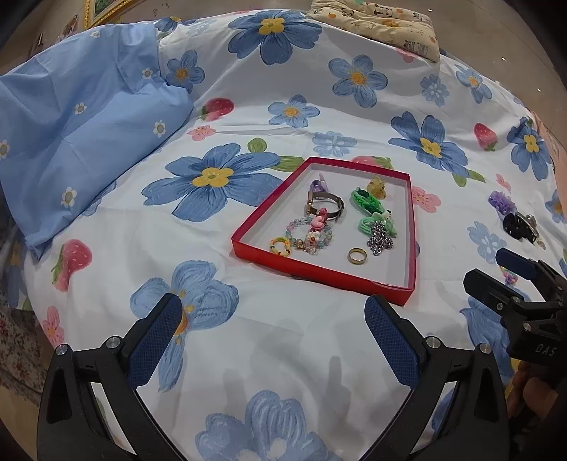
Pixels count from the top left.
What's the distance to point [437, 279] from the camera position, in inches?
approx. 8.1 in

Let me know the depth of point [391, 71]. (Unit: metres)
approx. 0.444 m

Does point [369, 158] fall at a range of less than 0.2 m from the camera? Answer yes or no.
no

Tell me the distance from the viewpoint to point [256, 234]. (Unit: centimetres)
approx. 29.4 cm

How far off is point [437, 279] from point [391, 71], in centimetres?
approx. 60.8 cm

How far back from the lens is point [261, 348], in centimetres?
approx. 14.2 cm

